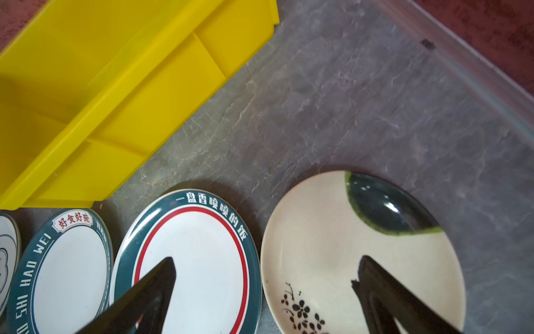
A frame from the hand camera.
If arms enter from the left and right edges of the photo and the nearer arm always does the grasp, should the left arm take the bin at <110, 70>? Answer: Yes
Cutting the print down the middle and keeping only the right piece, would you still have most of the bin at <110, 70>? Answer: No
